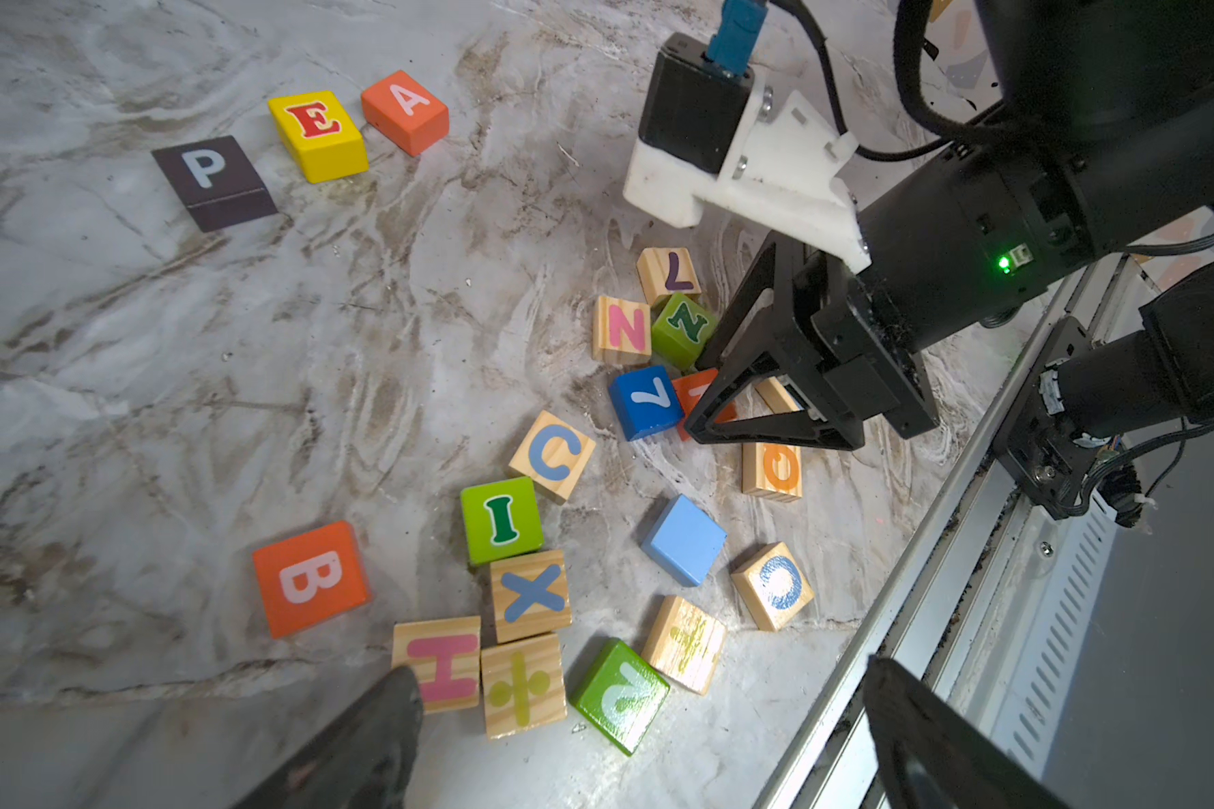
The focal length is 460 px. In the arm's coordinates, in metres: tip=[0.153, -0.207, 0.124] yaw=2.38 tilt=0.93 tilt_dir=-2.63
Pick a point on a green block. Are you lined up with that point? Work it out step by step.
Green block: at (621, 697)
Spot straight below the gripper: (556, 662)
Error right in the picture ≈ 0.027 m
Error up in the picture ≈ -0.012 m
Picture right, in the arm's axes = (cos(yaw), sin(yaw)) = (cos(2.38), sin(2.38)) = (-0.724, 0.690)
Picture up, in the arm's axes = (-sin(yaw), cos(yaw)) = (-0.690, -0.724)
Move = error right × picture right + error up × picture up = 0.027 × (-0.724, 0.690) + (-0.012) × (-0.690, -0.724) = (-0.011, 0.027) m
Goal = tip + move = (0.153, -0.207) + (-0.011, 0.027) = (0.142, -0.180) m
Length of the move = √((-0.011)² + 0.027²) = 0.029 m
Lined up (within 0.02 m)? 0.029 ≥ 0.02, so no
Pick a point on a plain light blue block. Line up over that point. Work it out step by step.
Plain light blue block: at (684, 541)
Spot straight below the gripper: (556, 662)
Error right in the picture ≈ 0.056 m
Error up in the picture ≈ 0.047 m
Picture right, in the arm's axes = (cos(yaw), sin(yaw)) = (cos(2.38), sin(2.38)) = (-0.724, 0.690)
Picture up, in the arm's axes = (-sin(yaw), cos(yaw)) = (-0.690, -0.724)
Move = error right × picture right + error up × picture up = 0.056 × (-0.724, 0.690) + 0.047 × (-0.690, -0.724) = (-0.073, 0.005) m
Goal = tip + move = (0.153, -0.207) + (-0.073, 0.005) = (0.080, -0.202) m
Length of the move = √((-0.073)² + 0.005²) = 0.073 m
Lined up to begin with (within 0.02 m)? 0.073 ≥ 0.02, so no
